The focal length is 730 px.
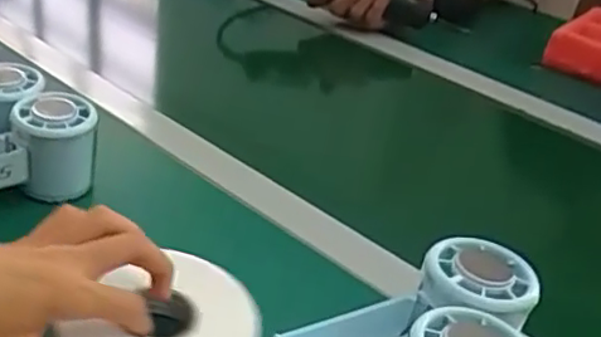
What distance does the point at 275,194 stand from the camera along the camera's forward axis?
1.839ft

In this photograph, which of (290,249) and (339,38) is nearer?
(290,249)

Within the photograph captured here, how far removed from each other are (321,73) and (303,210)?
0.399m

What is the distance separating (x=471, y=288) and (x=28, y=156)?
0.931 feet

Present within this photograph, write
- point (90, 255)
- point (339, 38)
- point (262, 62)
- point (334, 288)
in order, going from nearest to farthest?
1. point (90, 255)
2. point (334, 288)
3. point (339, 38)
4. point (262, 62)

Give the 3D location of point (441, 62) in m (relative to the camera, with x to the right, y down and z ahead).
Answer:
(0.149, -0.115, 0.831)

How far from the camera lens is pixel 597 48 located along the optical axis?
2.746 ft

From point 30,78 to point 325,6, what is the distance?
0.438 metres

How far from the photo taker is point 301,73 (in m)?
0.936

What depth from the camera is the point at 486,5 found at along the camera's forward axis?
98.1 cm

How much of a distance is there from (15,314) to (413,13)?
0.657 metres

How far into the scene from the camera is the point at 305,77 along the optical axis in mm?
938

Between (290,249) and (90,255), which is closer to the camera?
(90,255)

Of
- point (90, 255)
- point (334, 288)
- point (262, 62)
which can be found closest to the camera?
point (90, 255)

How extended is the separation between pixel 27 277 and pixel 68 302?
0.023 meters

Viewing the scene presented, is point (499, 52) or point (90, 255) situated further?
point (499, 52)

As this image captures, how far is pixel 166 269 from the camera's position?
37.6 cm

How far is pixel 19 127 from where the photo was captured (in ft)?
1.505

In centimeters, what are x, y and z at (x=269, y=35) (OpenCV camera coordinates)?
(-4.2, -16.9, 93.7)

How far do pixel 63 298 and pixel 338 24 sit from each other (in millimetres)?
614

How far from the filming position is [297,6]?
0.902 m

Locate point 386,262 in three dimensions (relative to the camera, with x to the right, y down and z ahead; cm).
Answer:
(5.7, 6.5, 51.6)

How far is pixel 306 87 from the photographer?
37.67 inches
